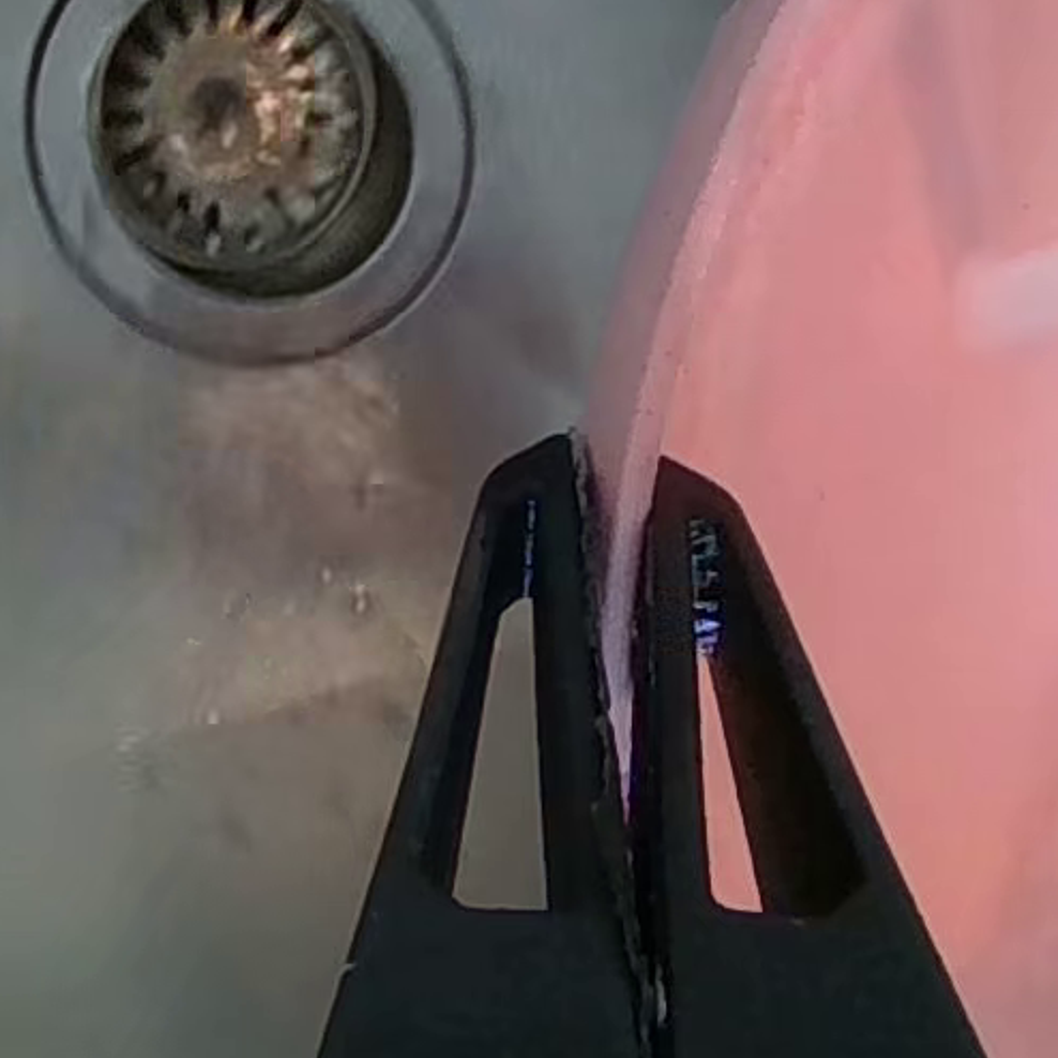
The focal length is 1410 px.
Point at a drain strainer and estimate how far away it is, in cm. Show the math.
Pixel: (247, 110)
Opposite edges: (31, 133), (467, 133)
Size in pixels = 467 - 31 = 436 px
Real size ≈ 11.9 cm
Depth = focal length × real size / size in pixels = 1410 × 11.9 / 436 = 38.5 cm
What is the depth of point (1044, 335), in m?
0.182
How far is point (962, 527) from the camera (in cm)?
18.4
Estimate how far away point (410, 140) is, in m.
0.395
